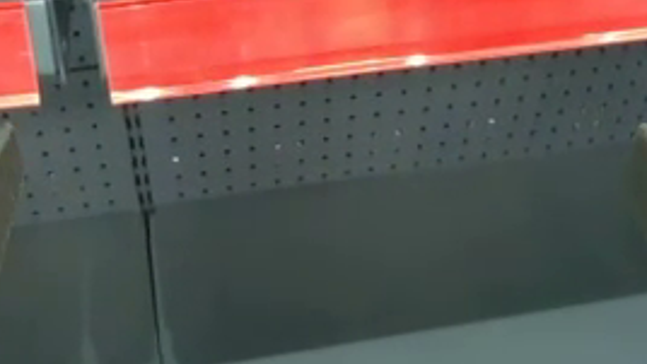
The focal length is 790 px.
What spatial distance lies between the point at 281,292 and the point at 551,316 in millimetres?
238

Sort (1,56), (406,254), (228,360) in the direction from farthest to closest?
(406,254) > (228,360) > (1,56)

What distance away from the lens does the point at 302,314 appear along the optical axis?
0.692 metres

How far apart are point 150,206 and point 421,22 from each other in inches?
20.43

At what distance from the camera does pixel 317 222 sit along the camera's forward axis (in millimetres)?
772

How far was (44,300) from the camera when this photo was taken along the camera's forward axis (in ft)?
2.254

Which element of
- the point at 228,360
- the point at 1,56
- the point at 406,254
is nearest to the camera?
the point at 1,56

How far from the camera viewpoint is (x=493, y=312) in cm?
70.6

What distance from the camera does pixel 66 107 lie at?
696 mm

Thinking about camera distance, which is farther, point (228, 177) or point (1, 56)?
point (228, 177)

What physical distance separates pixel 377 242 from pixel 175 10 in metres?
0.495

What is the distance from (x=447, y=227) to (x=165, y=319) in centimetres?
28.6

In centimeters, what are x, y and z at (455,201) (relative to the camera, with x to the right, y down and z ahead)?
(13.1, 2.0, 80.5)

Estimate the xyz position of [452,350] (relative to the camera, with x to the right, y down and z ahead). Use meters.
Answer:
(0.108, 0.143, 0.673)

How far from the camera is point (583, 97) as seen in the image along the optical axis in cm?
84.0

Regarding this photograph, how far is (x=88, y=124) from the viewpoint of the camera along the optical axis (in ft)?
2.343

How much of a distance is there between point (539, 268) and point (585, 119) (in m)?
0.201

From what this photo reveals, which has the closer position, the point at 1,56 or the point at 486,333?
the point at 1,56

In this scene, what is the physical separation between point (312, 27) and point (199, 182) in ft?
1.619

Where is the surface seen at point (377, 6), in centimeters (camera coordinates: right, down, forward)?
(2.1, -6.8, 30.9)

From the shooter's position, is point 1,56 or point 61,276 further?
point 61,276

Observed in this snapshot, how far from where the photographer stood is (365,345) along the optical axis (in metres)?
0.672

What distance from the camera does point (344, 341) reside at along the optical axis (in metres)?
0.675
